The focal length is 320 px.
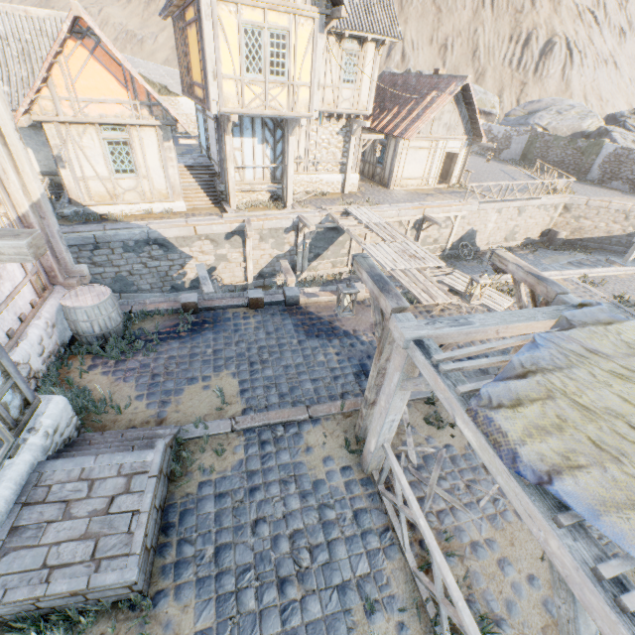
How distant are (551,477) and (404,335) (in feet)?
5.62

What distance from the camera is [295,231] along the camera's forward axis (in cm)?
1514

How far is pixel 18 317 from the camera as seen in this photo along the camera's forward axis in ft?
19.3

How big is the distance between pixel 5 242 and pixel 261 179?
1404 cm

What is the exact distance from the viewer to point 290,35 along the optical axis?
10758 millimetres

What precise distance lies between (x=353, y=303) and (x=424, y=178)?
18.9 meters

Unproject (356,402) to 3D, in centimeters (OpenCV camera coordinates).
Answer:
(79, 172, 642)

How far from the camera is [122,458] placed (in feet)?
14.5

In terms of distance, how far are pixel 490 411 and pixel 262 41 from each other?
1317cm

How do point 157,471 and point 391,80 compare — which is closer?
point 157,471

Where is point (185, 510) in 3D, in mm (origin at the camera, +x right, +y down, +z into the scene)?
(-1939, 2825, 4648)

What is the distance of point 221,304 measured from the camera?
8555mm

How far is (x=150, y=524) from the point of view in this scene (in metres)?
4.05

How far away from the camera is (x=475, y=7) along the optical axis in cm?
5497

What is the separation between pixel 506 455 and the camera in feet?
7.91

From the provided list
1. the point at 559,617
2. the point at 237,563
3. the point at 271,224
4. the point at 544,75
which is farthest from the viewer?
the point at 544,75

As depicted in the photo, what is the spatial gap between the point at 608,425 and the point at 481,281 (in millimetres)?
3752

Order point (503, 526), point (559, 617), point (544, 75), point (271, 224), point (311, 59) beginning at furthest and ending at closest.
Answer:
point (544, 75) > point (271, 224) > point (311, 59) > point (503, 526) > point (559, 617)

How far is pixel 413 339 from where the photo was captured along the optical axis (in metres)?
3.54

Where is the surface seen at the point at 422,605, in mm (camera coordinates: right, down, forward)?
(1324, 3645, 4016)

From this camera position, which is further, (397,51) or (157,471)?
(397,51)

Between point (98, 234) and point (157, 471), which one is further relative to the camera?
point (98, 234)

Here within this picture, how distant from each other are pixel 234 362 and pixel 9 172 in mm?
5413
